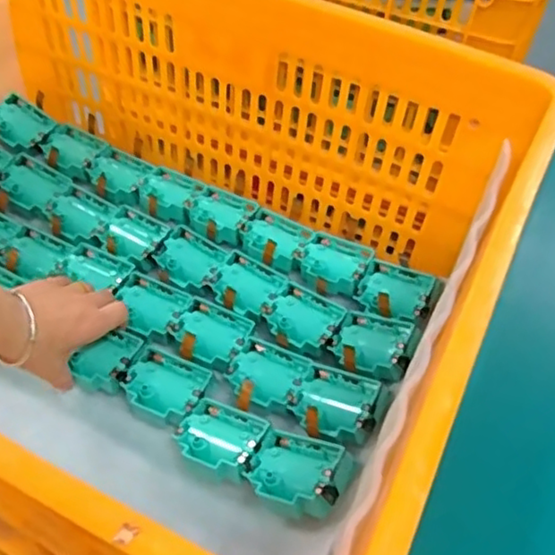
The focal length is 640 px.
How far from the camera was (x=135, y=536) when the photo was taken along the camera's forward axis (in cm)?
28.6

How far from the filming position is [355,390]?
0.603 metres

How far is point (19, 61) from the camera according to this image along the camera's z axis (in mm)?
779

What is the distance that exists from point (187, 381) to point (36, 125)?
0.415 meters

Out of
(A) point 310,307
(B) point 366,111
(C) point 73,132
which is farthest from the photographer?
(C) point 73,132

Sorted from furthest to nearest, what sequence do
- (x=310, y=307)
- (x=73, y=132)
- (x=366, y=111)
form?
(x=73, y=132) > (x=310, y=307) > (x=366, y=111)

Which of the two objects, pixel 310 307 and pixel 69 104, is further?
pixel 69 104

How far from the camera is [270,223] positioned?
0.756 metres

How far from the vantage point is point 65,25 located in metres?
0.755

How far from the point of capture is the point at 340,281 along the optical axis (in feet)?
2.306

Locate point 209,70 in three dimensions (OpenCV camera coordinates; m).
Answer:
(-0.075, -0.227, 0.690)

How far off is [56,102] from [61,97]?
1.0 cm

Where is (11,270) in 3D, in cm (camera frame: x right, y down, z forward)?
(-29.4, -0.7, 69.4)

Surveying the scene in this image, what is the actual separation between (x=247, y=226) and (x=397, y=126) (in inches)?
8.45

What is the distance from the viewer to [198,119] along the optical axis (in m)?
0.740

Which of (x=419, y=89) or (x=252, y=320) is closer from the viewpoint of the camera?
(x=419, y=89)

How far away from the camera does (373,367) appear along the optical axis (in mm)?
629

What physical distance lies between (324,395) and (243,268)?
18.5 cm

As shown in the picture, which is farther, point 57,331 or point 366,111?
point 366,111

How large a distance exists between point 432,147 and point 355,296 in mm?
186

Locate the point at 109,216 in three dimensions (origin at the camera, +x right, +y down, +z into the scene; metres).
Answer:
(-0.201, -0.073, 0.755)

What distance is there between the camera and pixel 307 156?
0.703m

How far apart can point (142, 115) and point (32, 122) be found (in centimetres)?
15.3
